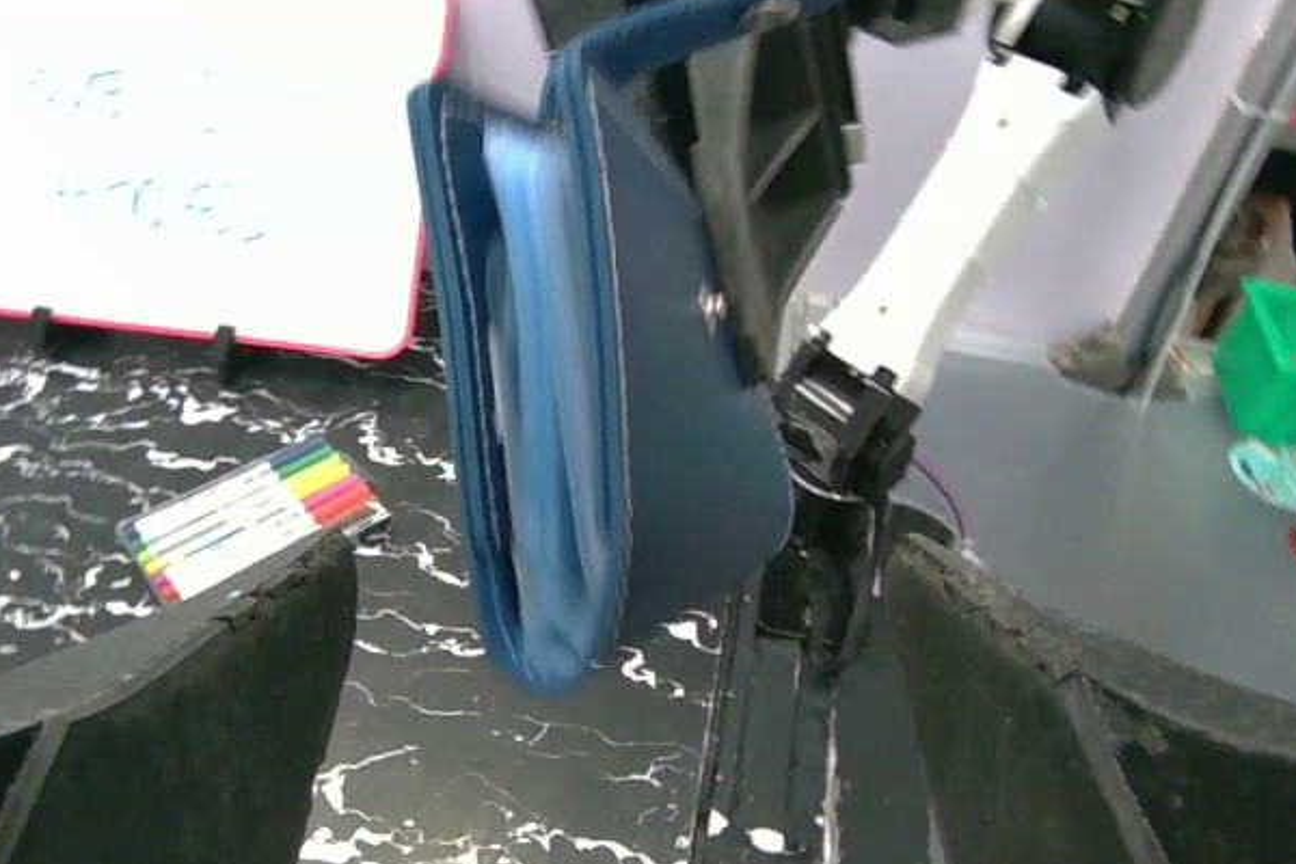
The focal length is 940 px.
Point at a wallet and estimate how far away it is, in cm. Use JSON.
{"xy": [621, 467], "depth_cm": 11.1}
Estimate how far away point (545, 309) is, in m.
0.111
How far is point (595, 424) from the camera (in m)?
0.110
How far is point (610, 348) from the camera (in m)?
0.111
